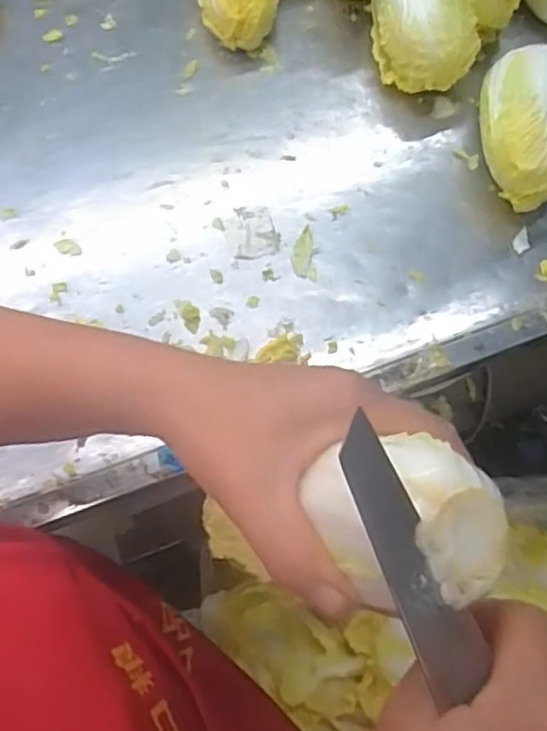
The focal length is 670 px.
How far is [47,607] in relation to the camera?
0.252 metres

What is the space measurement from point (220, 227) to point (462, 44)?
259mm

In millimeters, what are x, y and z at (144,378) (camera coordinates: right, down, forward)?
(-56, 5, 289)

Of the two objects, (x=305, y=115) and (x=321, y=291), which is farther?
(x=305, y=115)

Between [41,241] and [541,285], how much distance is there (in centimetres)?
41.0

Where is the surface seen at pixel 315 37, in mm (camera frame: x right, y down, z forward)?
(41, -322, 634)

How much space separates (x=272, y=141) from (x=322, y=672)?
2.117ft

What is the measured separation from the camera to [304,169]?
0.582 metres

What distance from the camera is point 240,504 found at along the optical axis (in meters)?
0.257

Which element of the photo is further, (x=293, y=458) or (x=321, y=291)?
(x=321, y=291)

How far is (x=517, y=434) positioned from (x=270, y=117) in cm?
90.2

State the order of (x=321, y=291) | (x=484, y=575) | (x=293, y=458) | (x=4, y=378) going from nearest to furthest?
(x=484, y=575) < (x=293, y=458) < (x=4, y=378) < (x=321, y=291)

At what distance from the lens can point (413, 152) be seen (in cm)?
58.8

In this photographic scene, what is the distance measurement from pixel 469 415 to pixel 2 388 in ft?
3.000

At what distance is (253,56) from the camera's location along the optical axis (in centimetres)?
62.1

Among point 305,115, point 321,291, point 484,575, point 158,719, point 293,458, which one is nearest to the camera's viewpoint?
point 484,575

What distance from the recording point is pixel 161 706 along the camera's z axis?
1.221 feet

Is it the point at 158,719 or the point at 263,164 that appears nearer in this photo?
the point at 158,719

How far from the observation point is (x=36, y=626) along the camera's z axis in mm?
240

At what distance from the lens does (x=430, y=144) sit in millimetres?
591

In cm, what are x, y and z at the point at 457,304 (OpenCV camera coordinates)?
(14.4, -4.9, 52.8)

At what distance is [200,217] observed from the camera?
0.557 metres

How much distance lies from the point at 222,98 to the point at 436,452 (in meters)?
0.465
